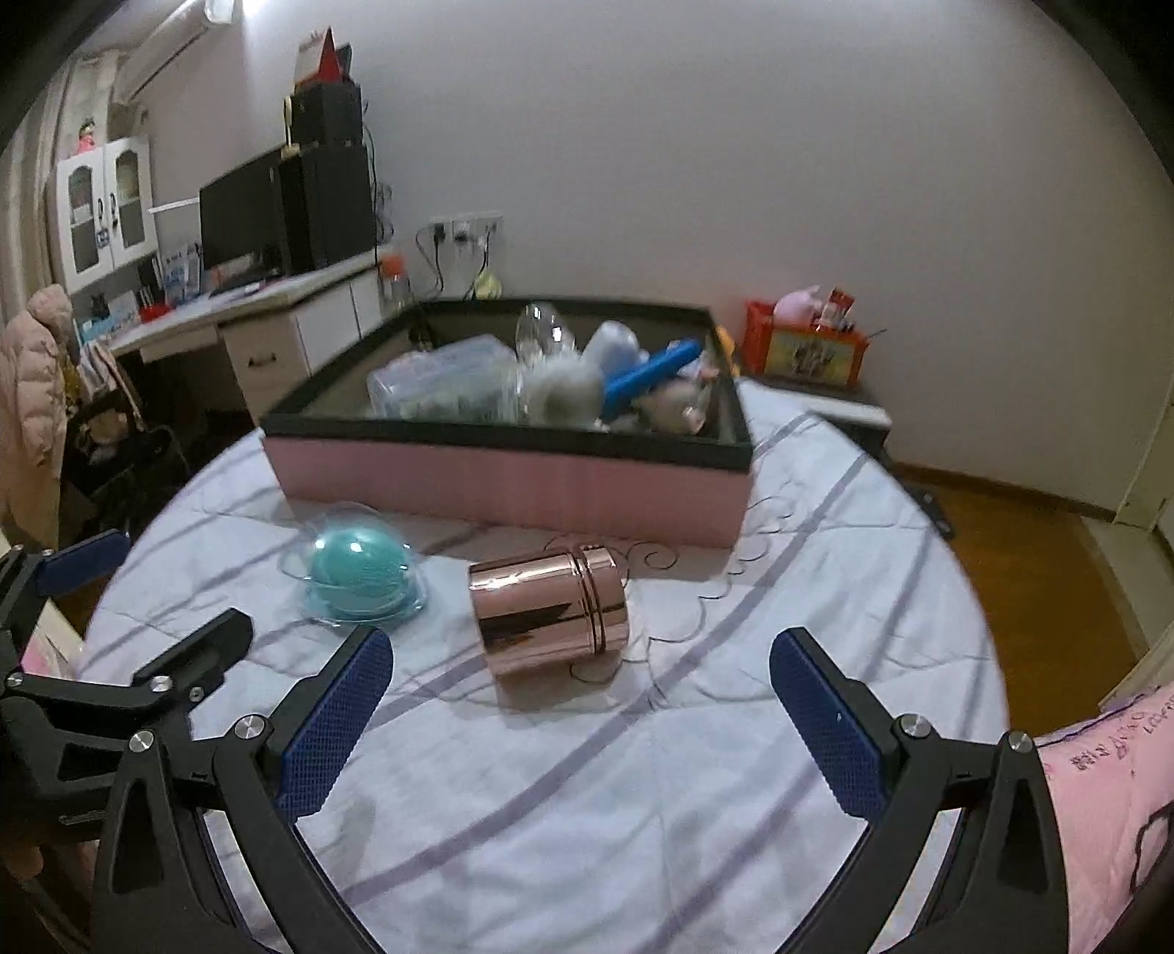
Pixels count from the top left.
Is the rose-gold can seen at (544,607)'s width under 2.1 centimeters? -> no
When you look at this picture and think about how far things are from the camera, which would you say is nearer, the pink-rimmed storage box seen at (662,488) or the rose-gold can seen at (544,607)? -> the rose-gold can
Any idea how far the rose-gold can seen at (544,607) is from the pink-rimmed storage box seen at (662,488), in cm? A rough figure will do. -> 8 centimeters
